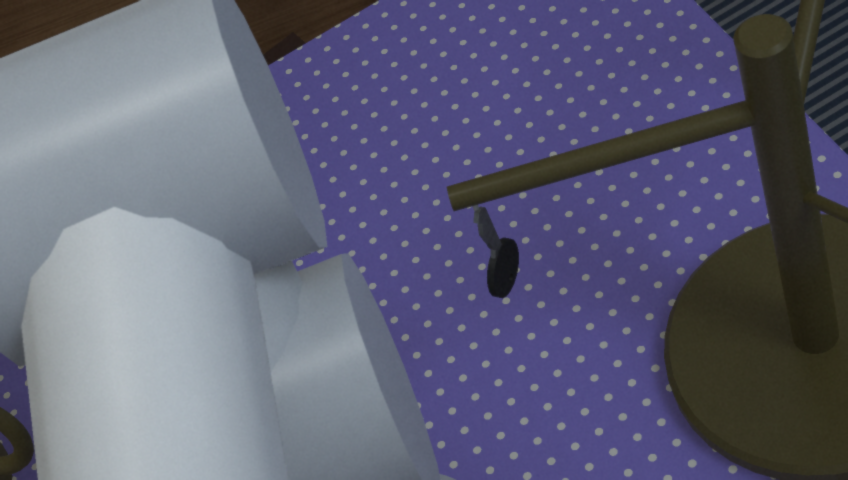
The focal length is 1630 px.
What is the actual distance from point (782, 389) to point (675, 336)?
0.195ft

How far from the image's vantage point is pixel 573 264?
84.4cm

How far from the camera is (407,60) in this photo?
962 millimetres

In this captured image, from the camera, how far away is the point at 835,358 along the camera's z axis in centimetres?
75.4

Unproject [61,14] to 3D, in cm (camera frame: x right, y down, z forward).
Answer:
(-43.4, -27.0, 195.6)

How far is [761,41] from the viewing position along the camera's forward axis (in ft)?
1.96

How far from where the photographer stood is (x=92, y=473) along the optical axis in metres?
0.48

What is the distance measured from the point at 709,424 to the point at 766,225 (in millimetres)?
113

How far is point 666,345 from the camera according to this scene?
786 millimetres

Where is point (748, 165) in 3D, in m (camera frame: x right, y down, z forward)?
(0.168, -0.039, 0.849)

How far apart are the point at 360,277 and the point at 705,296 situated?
0.24m

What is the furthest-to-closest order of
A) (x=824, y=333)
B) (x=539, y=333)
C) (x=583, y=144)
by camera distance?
(x=583, y=144)
(x=539, y=333)
(x=824, y=333)

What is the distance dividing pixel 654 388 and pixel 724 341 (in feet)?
0.14

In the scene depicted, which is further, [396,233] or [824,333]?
[396,233]

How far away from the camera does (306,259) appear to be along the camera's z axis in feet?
2.94

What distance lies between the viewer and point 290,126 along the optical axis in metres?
0.59

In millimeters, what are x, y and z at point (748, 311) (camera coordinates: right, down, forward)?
(155, 34, 782)

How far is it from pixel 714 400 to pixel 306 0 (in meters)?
1.51

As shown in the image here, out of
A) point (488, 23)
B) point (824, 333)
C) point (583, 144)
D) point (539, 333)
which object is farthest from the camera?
point (488, 23)

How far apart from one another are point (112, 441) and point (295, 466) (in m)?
0.09

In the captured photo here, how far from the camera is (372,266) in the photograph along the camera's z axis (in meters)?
0.88

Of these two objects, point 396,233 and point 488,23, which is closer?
point 396,233
